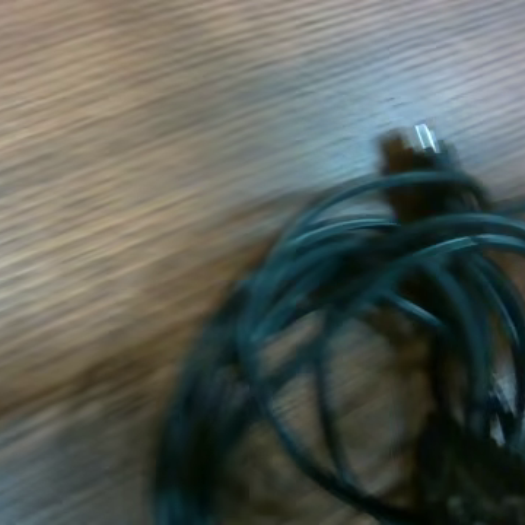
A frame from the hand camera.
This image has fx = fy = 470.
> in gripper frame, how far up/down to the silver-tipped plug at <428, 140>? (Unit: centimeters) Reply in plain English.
The up/down move of the end effector in its own frame that lines it up with the silver-tipped plug at <428, 140> is 4.5 cm up.
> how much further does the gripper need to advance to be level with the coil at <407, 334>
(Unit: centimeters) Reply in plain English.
Counting only the direction the gripper points, the coil at <407, 334> is ahead of the jaw tips by 3.8 cm.
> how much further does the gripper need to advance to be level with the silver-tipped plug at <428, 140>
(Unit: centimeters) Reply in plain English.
Counting only the direction the gripper points, the silver-tipped plug at <428, 140> is ahead of the jaw tips by 6.1 cm.
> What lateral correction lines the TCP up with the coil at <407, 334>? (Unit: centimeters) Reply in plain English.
Taken left-right from the claw, the coil at <407, 334> is located 5.7 cm to the right.
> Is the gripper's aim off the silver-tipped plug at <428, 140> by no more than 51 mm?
no
